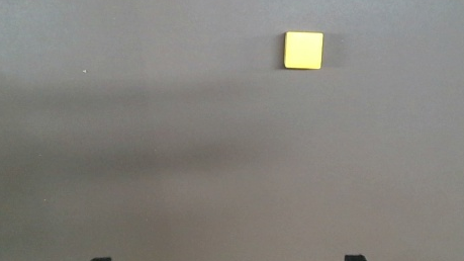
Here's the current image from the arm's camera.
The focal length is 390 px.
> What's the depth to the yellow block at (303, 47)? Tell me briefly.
The depth of the yellow block at (303, 47) is 0.553 metres.
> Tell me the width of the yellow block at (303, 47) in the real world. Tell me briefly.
The yellow block at (303, 47) is approximately 0.051 metres in width.
